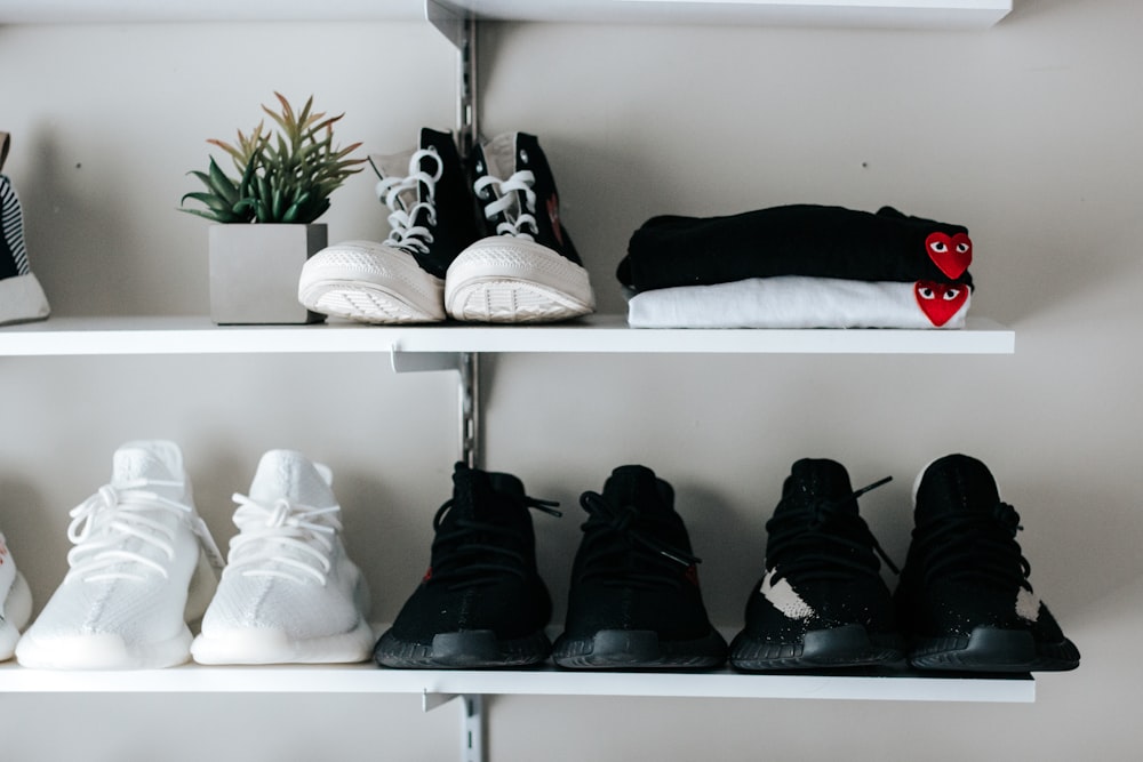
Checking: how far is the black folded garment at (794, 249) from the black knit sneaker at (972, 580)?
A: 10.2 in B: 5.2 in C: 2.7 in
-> A
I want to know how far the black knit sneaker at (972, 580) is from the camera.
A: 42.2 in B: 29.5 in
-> A
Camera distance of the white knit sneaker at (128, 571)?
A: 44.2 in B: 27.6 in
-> A
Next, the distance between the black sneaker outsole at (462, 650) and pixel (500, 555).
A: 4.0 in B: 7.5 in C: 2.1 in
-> A
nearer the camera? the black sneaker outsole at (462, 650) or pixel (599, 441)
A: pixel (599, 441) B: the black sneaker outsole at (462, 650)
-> B
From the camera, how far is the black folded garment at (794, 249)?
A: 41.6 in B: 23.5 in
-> A
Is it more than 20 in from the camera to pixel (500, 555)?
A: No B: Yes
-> B
